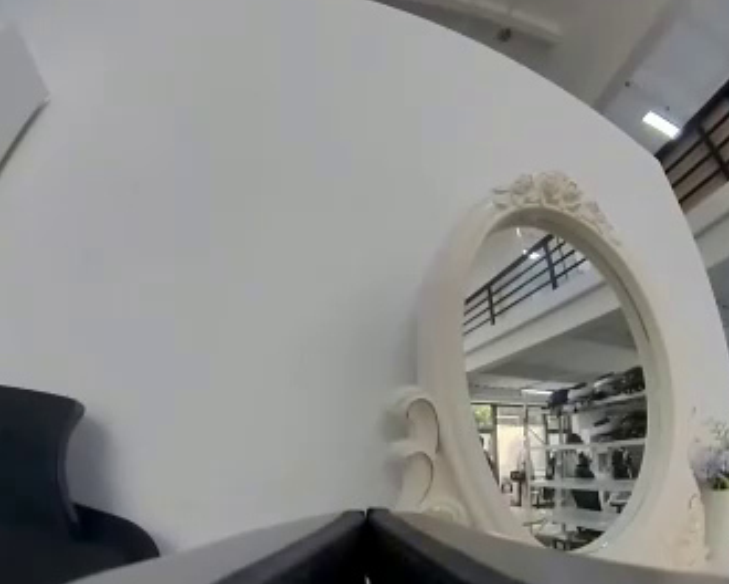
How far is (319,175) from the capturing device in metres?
0.620

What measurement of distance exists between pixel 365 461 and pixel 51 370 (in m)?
0.512

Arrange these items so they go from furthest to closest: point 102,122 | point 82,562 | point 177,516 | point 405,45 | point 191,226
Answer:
point 405,45
point 102,122
point 191,226
point 177,516
point 82,562

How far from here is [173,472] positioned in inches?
14.60

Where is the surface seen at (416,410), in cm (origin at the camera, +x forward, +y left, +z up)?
(37.1, -6.2, -13.8)

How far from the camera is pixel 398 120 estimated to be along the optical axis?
72.9 cm

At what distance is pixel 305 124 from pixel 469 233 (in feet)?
1.375

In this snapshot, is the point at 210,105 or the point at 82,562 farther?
the point at 210,105

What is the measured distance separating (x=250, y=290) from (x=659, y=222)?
3.524 ft

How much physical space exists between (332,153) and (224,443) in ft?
1.815

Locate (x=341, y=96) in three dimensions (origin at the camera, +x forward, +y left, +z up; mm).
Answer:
(738, 51, 455)

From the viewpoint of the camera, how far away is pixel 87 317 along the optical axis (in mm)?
443

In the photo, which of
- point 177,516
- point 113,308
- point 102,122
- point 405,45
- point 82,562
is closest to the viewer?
point 82,562

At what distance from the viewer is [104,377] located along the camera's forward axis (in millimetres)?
409

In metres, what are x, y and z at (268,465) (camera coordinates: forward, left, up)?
(0.397, 0.131, -0.231)

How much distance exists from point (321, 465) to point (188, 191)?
1.710 feet

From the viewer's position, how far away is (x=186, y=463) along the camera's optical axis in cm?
37.9

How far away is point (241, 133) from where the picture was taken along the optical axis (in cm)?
64.4

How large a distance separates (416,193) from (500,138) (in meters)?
0.326

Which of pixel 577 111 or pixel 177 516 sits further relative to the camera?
pixel 577 111

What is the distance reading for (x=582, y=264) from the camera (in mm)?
653

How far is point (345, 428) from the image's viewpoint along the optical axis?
1.431 feet

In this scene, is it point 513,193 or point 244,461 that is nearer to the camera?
point 244,461
